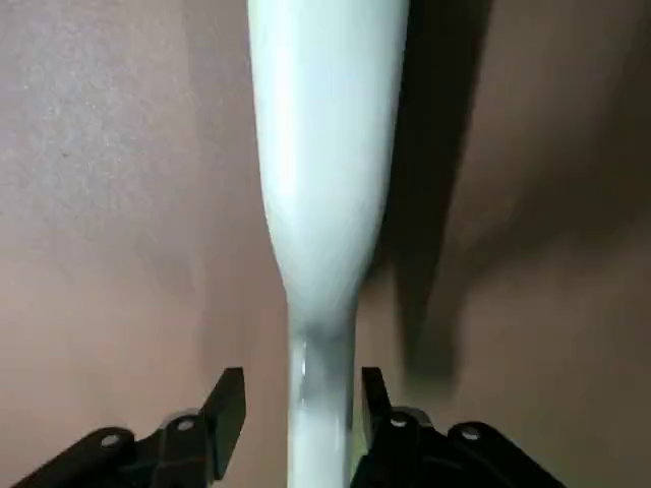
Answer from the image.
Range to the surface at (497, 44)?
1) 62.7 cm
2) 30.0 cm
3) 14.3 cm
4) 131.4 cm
3
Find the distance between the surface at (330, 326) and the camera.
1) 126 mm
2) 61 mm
1
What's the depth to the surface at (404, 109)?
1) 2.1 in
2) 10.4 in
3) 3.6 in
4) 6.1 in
4
